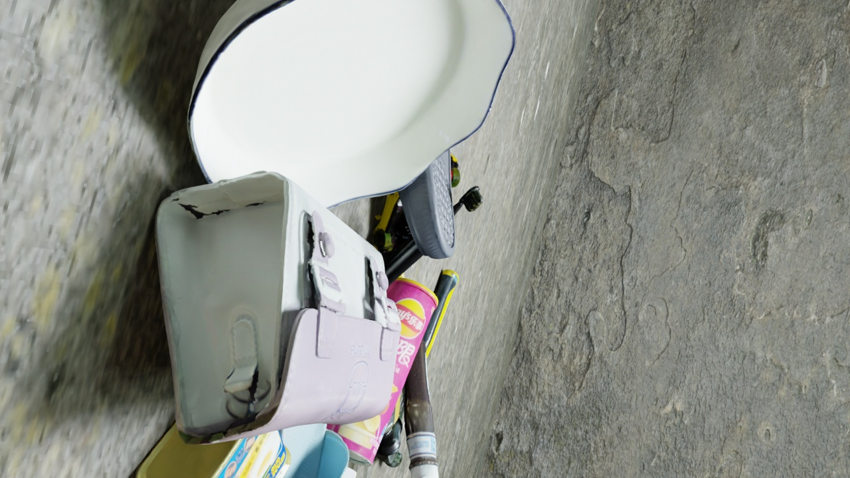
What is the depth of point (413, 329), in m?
0.672
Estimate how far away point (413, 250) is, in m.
0.612
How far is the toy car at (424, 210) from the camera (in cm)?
67.4
